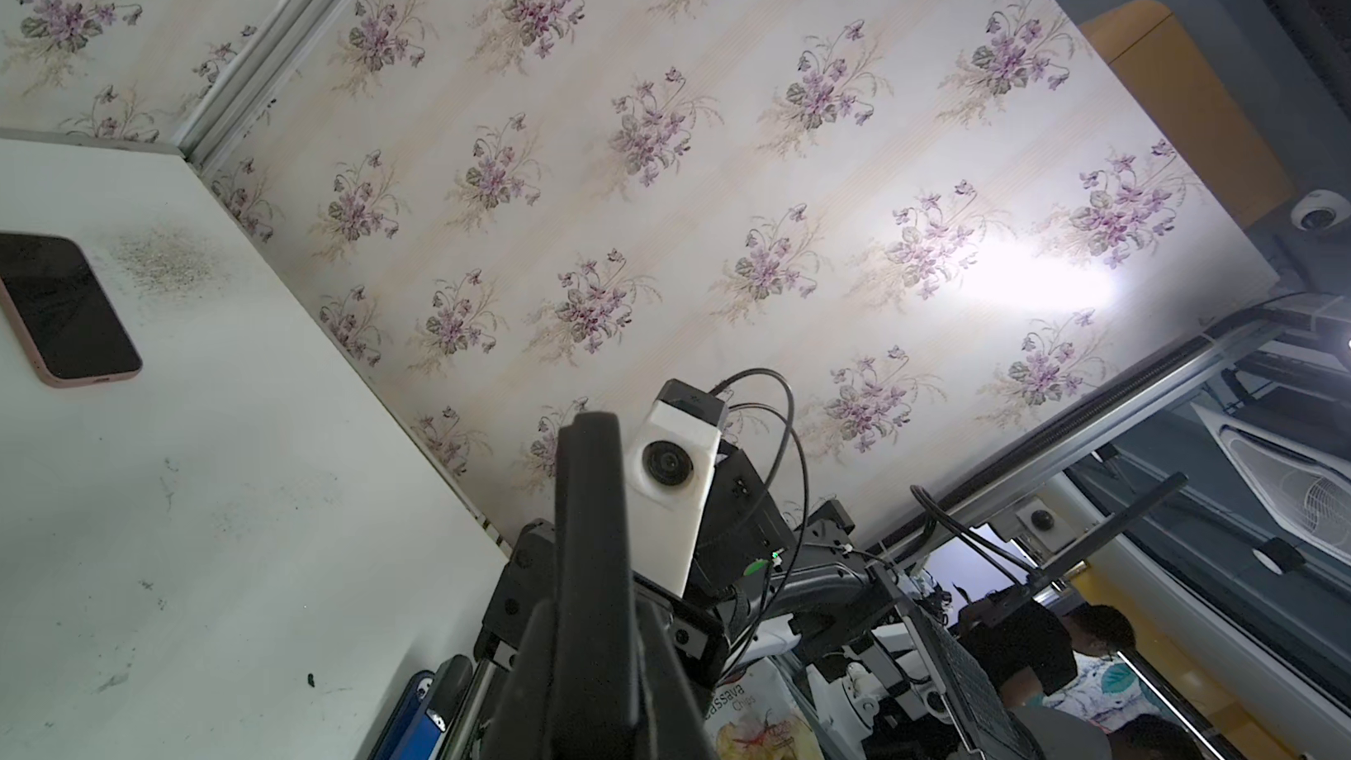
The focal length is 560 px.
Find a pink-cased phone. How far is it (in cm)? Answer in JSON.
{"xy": [59, 308], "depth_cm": 48.9}
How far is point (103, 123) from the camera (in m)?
0.686
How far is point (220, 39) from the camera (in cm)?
72.5
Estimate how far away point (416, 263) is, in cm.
82.6
